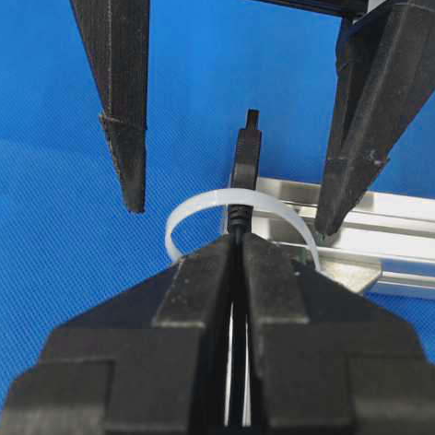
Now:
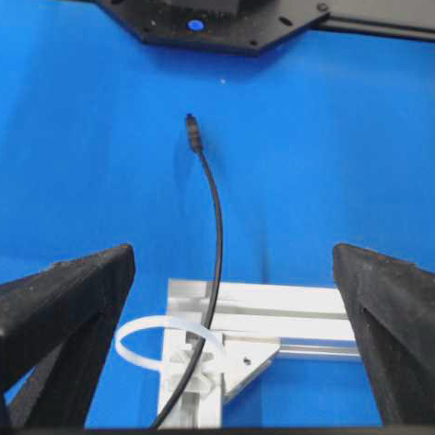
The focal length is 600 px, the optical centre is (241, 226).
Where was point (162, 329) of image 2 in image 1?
hidden
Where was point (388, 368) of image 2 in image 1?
on the gripper
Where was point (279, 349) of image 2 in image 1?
[378, 279]
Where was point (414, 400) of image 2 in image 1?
on the gripper
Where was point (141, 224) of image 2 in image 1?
[189, 119]
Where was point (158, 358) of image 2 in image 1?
hidden
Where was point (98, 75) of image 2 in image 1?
out of view
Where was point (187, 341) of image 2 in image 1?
hidden
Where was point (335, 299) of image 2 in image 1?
out of view
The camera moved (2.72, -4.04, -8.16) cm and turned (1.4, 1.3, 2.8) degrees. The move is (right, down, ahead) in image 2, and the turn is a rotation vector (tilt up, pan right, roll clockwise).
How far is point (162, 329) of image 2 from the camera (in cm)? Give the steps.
In image 1: hidden, so can't triangulate
Depth by eye ~ 32.3 cm
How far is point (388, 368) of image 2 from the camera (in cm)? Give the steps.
In image 1: it moves with the camera, so can't triangulate
Depth by eye ~ 12.4 cm
